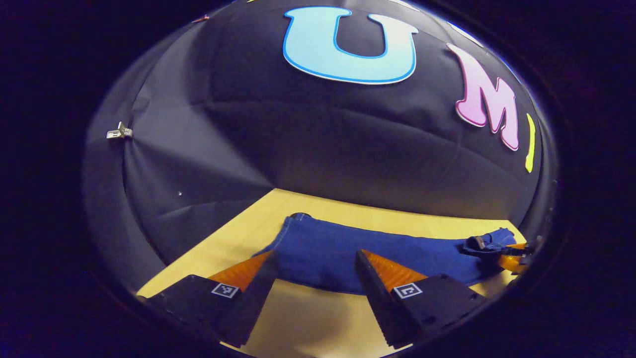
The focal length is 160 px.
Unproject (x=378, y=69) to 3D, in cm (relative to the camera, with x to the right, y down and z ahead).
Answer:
(12.7, -26.4, 23.0)

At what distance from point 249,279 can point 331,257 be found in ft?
0.618

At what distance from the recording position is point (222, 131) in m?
0.372

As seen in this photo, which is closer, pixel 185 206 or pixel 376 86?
pixel 376 86

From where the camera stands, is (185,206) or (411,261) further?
(185,206)

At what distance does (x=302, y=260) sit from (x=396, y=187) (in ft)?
1.030

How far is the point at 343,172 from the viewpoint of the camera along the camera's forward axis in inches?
15.82

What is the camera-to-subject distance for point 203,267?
17.2 cm

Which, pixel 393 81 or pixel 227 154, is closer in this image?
pixel 393 81

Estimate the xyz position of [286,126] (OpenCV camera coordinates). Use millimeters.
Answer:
(-72, -148, 349)

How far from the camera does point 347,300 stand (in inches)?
6.42

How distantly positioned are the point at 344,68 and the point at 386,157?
245 millimetres

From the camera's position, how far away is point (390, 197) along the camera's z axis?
416mm

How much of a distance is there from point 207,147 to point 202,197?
0.578 ft

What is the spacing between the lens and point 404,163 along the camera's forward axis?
0.341 meters

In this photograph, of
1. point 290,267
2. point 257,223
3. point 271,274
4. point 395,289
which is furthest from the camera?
point 257,223

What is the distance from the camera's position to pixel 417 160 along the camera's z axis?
0.327 meters

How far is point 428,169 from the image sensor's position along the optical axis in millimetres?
334

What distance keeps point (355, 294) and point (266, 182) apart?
415 millimetres

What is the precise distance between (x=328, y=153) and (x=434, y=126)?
10.61 inches

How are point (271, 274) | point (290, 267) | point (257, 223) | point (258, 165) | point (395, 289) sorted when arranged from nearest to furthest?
point (395, 289) → point (271, 274) → point (290, 267) → point (257, 223) → point (258, 165)

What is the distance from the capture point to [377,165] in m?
0.365

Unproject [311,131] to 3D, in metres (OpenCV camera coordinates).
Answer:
(-0.014, -0.131, 0.347)
